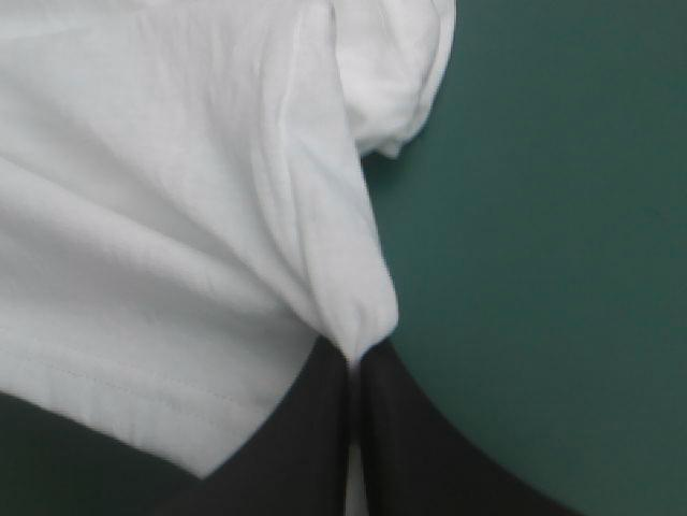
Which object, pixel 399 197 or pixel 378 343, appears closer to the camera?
pixel 378 343

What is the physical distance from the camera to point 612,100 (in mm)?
220

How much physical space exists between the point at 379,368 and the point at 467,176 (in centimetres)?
13.3

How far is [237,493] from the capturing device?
2.49 inches

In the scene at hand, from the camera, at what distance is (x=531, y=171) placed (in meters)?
0.214

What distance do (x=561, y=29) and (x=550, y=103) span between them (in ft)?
0.120

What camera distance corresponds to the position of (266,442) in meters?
0.077

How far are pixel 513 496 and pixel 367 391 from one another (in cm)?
3.7

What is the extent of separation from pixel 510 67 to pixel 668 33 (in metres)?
0.068

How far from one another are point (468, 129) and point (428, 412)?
0.159 m

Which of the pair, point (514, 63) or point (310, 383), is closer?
point (310, 383)

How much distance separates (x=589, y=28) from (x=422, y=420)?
0.692 ft

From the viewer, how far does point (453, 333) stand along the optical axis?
0.197 metres

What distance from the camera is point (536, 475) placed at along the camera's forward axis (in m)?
0.180

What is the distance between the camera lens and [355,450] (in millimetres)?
120

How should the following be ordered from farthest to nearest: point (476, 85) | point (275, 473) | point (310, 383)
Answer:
1. point (476, 85)
2. point (310, 383)
3. point (275, 473)

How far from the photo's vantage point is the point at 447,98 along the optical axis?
226 mm

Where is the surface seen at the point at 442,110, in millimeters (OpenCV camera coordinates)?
(42, -52, 225)

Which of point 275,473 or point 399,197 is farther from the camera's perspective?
point 399,197

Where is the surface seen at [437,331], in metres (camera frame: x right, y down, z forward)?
(0.035, 0.037, 0.198)

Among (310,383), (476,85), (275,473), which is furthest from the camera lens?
(476,85)

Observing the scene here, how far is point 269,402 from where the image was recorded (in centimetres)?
14.0

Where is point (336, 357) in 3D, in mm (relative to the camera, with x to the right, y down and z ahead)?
(-1, 25, 105)
